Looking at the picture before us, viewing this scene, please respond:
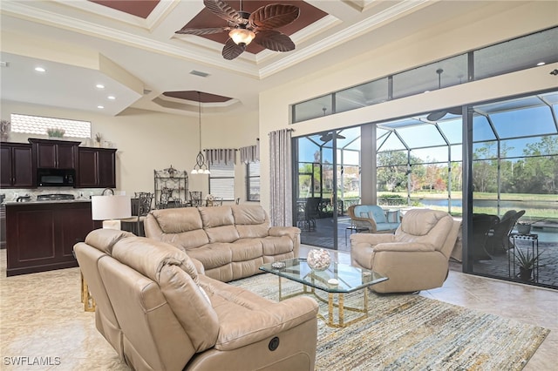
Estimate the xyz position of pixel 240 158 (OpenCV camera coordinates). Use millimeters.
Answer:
(-1193, -817, 9328)

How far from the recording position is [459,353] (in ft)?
7.37

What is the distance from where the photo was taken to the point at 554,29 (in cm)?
348

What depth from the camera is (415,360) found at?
2152mm

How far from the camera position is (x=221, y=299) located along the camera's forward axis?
2174 millimetres

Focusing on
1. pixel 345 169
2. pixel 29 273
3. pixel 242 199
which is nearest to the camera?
pixel 29 273

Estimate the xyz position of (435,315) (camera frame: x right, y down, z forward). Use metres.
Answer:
(1.49, 1.24, 2.88)

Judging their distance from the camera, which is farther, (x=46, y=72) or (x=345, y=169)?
(x=345, y=169)

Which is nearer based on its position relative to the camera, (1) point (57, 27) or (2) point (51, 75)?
(1) point (57, 27)

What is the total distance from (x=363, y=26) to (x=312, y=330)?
427 centimetres

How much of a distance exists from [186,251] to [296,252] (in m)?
1.65

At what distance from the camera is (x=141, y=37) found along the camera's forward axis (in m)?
4.68

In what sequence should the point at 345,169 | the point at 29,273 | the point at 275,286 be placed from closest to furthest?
the point at 275,286 < the point at 29,273 < the point at 345,169

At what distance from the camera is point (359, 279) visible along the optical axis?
113 inches

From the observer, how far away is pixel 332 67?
5.71 meters

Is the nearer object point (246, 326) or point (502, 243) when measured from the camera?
point (246, 326)

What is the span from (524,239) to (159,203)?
8307mm

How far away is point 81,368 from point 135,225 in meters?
3.42

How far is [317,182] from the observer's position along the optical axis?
6387 millimetres

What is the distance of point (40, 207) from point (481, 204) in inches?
257

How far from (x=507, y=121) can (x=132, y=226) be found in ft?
19.6

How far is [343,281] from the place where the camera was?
2.80 metres

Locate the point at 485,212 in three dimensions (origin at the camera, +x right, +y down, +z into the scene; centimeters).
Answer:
(284, 37, 418)
